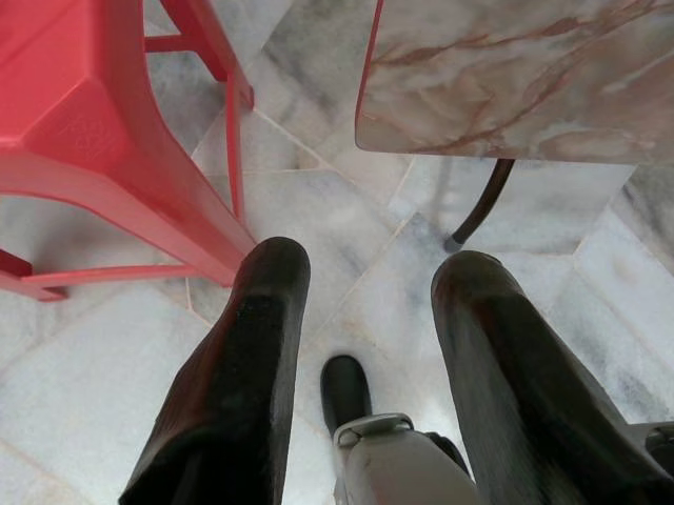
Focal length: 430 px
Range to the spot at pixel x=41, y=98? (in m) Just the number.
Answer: 0.224
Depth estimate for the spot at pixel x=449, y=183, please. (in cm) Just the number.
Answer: 70.3
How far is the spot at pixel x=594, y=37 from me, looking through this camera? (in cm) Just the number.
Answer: 26.9
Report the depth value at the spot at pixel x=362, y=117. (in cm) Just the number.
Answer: 37.5
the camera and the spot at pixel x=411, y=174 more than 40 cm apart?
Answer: yes
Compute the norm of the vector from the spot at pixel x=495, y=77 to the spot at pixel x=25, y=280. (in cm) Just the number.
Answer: 57.6
